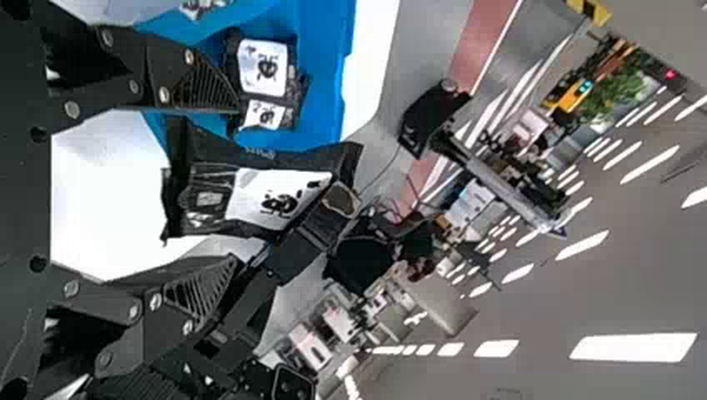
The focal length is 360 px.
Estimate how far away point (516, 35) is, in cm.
373.2
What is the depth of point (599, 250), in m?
4.96
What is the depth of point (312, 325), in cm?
721.2
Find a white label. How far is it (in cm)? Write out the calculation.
Pixel: (260, 54)
Endpoints: (263, 42), (263, 94)
Apparent size = 94 - 42 = 52 px
Actual size ≈ 5.3 cm
Depth = focal length × actual size / apparent size = 360 × 5.3 / 52 = 36.7 cm
